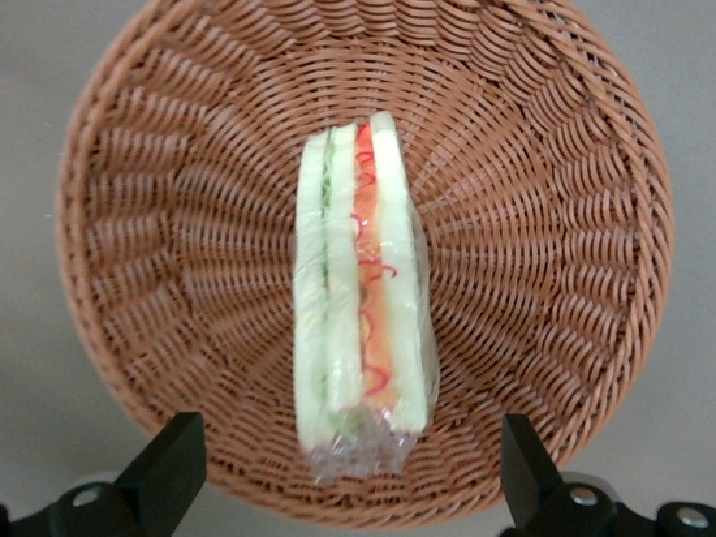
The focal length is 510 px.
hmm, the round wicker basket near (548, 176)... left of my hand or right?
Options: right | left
right
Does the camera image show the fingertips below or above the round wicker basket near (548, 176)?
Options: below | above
below
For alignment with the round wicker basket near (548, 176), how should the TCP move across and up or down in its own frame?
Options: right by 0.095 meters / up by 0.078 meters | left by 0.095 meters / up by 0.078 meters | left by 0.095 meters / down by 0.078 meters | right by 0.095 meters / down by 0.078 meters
right by 0.095 meters / up by 0.078 meters
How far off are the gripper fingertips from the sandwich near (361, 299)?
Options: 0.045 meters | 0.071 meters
0.045 meters
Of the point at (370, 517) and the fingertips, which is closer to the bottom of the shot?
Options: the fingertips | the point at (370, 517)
the point at (370, 517)
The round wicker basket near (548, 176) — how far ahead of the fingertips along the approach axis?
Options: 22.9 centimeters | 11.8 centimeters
11.8 centimeters
